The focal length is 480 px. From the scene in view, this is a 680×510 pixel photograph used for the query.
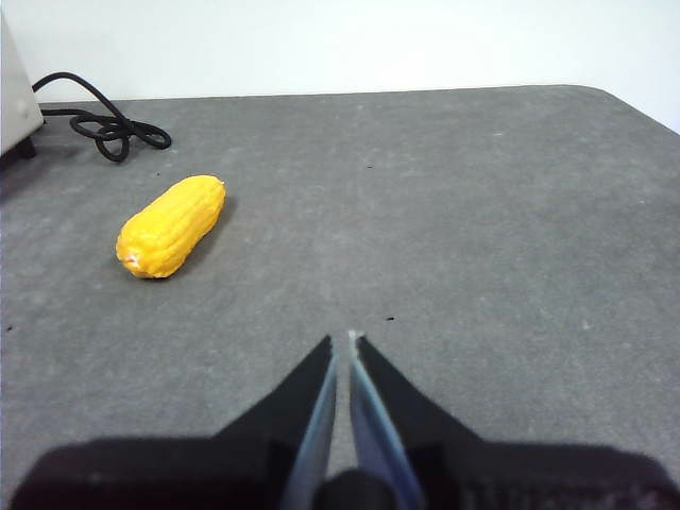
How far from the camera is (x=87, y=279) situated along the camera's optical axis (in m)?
0.35

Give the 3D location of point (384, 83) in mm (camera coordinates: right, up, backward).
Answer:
(53, 254, -717)

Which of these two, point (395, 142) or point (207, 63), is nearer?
point (395, 142)

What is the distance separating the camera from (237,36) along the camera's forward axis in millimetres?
675

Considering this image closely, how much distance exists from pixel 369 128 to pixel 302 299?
33.8cm

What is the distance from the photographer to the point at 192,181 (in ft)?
1.32

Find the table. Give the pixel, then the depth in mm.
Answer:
(510, 244), 376 mm

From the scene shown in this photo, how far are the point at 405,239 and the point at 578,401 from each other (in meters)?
0.18

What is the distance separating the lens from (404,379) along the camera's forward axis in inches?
4.02

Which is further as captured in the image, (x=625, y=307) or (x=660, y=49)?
(x=660, y=49)

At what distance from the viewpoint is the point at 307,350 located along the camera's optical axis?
288 mm

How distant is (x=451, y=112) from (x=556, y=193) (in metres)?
0.24

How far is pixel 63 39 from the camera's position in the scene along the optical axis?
673 millimetres

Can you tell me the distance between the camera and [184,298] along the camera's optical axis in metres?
0.33

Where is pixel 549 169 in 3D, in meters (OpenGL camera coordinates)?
(0.203, 0.085, -0.486)

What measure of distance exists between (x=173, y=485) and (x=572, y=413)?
24.5cm

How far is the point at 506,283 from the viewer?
338mm

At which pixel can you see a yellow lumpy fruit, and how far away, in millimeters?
(171, 225), 343 millimeters
